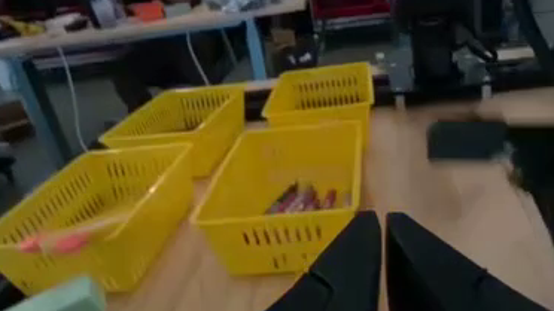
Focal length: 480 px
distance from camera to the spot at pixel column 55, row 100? 300.1cm
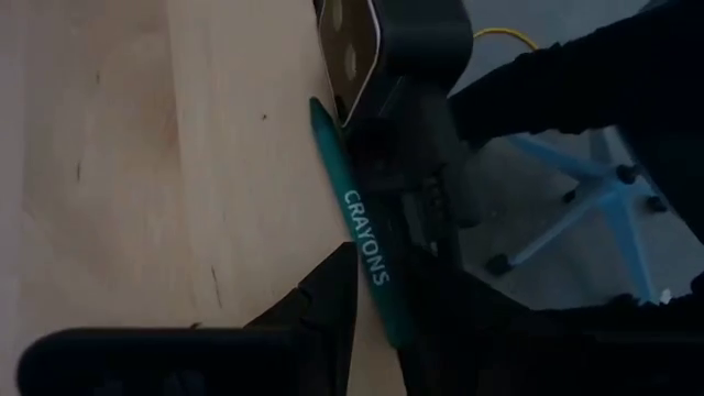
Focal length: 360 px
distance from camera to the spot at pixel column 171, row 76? 13.5cm
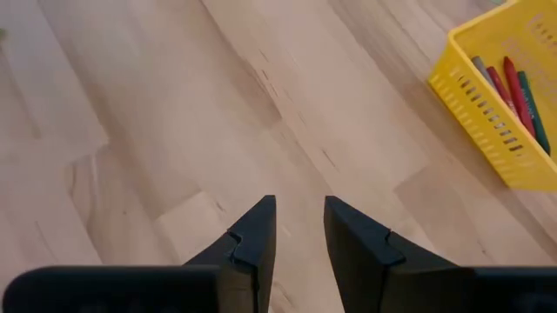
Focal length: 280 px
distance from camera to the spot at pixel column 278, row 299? 21.2cm
